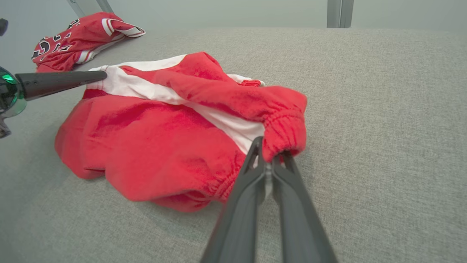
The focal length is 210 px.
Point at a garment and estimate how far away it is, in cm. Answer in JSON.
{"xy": [96, 31], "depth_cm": 40.0}
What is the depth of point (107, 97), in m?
0.190
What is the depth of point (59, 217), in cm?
18.1
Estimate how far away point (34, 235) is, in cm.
17.5
